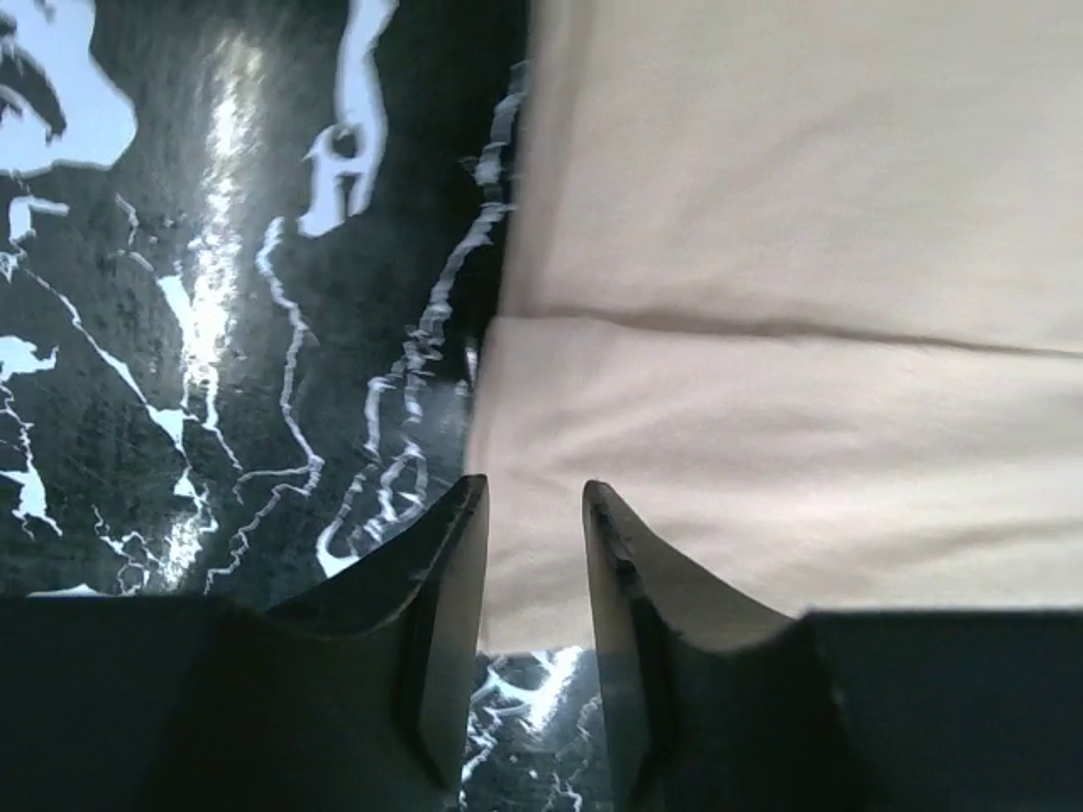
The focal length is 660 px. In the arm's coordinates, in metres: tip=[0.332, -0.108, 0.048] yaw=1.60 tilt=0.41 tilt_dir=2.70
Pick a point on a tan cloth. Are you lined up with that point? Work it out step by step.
Tan cloth: at (791, 308)
Where the gripper would land: (513, 423)
Gap right in the picture ≈ 0.075 m
Gap up in the picture ≈ 0.029 m
Picture right, in the arm's axes = (cos(yaw), sin(yaw)) = (cos(1.60), sin(1.60)) = (-0.029, 1.000)
Picture up, in the arm's axes = (-sin(yaw), cos(yaw)) = (-1.000, -0.029)
Move = gap right × picture right + gap up × picture up = 0.075 × (-0.029, 1.000) + 0.029 × (-1.000, -0.029) = (-0.031, 0.074) m
Goal = tip + move = (0.332, -0.108) + (-0.031, 0.074) = (0.301, -0.034) m
Length of the move = √((-0.031)² + 0.074²) = 0.080 m
Lined up (within 0.02 m)? 0.080 ≥ 0.02, so no
